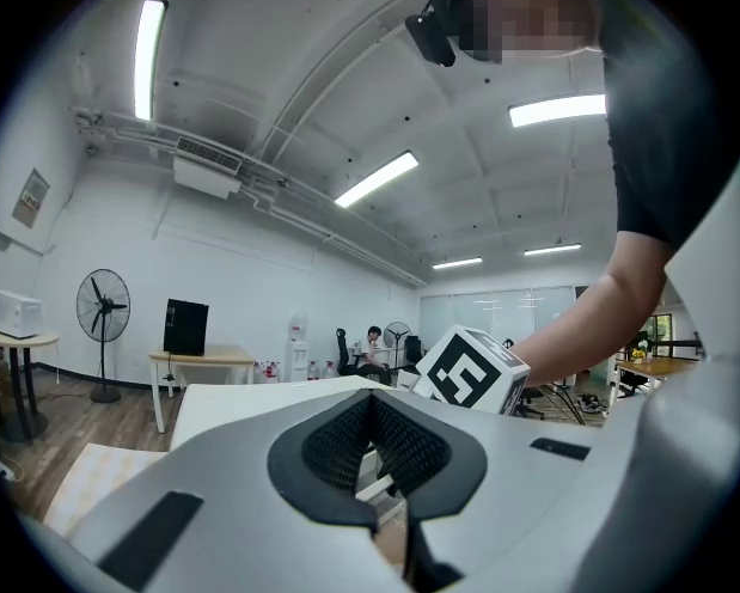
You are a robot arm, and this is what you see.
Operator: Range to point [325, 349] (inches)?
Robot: 133 inches
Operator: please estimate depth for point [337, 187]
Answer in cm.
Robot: 303 centimetres
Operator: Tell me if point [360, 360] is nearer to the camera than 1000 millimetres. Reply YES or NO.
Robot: NO
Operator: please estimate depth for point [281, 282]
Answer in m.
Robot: 2.88 metres
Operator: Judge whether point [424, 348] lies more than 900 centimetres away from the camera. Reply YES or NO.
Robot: NO
